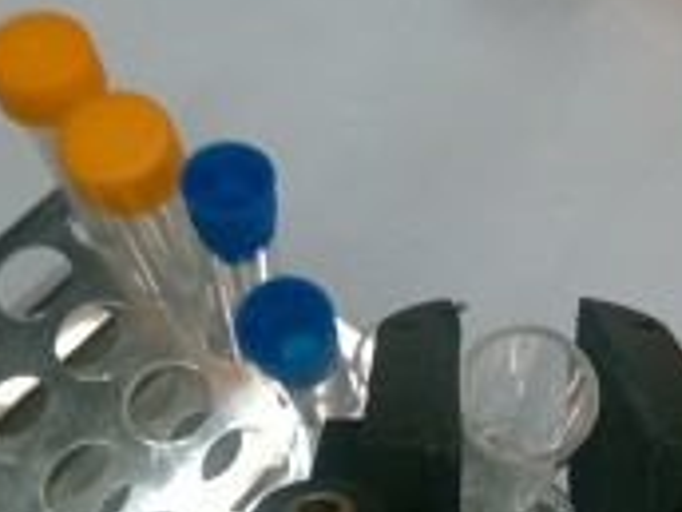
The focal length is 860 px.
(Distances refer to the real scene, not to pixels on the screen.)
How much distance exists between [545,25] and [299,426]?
210mm

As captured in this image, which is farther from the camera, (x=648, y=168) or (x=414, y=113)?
(x=414, y=113)

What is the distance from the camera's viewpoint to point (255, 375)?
193mm

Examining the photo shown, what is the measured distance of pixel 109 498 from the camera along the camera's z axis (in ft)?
0.60

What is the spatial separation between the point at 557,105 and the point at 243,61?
11.8 cm

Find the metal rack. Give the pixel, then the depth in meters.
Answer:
(53,498), 0.186 meters

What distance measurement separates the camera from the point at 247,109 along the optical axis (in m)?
0.32

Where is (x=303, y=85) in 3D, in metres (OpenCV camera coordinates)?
(-0.013, -0.062, 0.327)

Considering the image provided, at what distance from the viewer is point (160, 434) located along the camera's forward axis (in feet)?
0.62

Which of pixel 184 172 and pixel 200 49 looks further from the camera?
pixel 200 49

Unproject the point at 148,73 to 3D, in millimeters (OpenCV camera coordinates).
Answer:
(-70, -67, 336)

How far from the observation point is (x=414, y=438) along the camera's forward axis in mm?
79

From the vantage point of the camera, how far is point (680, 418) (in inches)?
3.03

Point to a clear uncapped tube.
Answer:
(529,438)

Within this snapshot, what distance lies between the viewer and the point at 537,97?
1.029ft

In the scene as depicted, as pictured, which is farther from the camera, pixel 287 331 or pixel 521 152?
pixel 521 152

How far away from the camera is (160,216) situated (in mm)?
169

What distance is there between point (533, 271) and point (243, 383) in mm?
123
